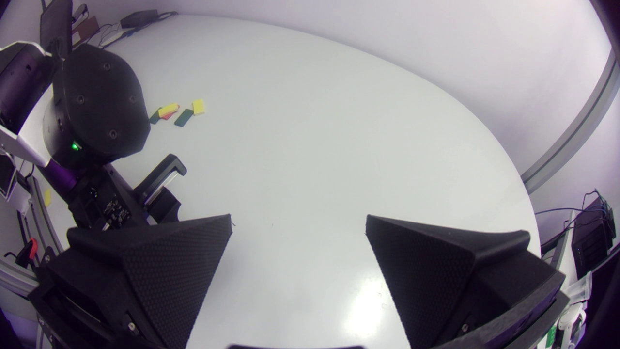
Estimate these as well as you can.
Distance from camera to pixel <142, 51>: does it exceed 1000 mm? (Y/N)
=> N
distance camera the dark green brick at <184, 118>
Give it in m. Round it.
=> 0.37 m
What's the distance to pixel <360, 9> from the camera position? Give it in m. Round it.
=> 0.54 m
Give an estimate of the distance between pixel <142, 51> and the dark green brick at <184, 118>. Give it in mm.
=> 477 mm
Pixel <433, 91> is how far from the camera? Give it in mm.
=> 552 mm
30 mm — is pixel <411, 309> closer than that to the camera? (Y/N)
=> N
